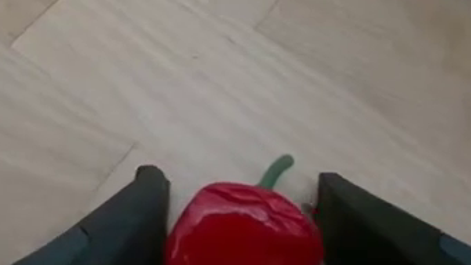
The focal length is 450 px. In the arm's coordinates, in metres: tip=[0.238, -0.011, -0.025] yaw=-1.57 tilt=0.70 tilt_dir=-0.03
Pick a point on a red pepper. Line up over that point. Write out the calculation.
Red pepper: pixel (243, 247)
Where the gripper would land: (248, 187)
Error right in the picture ~ -0.004 m
Error up in the picture ~ -0.015 m
Picture right, in the arm's axes = (cos(yaw), sin(yaw)) = (cos(-1.57), sin(-1.57)) = (0.001, -1.000)
Picture up, in the arm's axes = (-sin(yaw), cos(yaw)) = (1.000, 0.001)
Move = error right * picture right + error up * picture up = -0.004 * (0.001, -1.000) + (-0.015) * (1.000, 0.001) = (-0.015, 0.004) m
Target = tip + move = (0.238, -0.011) + (-0.015, 0.004) = (0.223, -0.007) m
Length of the move = sqrt((-0.015)**2 + 0.004**2) = 0.016 m
Lined up already (within 0.02 m)? 0.016 < 0.02, so yes
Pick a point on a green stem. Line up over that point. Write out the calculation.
Green stem: pixel (282, 163)
Where the gripper would land: (248, 187)
Error right in the picture ~ 0.008 m
Error up in the picture ~ 0.005 m
Picture right, in the arm's axes = (cos(yaw), sin(yaw)) = (cos(-1.57), sin(-1.57)) = (0.001, -1.000)
Picture up, in the arm's axes = (-sin(yaw), cos(yaw)) = (1.000, 0.001)
Move = error right * picture right + error up * picture up = 0.008 * (0.001, -1.000) + 0.005 * (1.000, 0.001) = (0.005, -0.008) m
Target = tip + move = (0.238, -0.011) + (0.005, -0.008) = (0.243, -0.019) m
Length of the move = sqrt(0.005**2 + (-0.008)**2) = 0.009 m
Lined up already (within 0.02 m)? 0.009 < 0.02, so yes
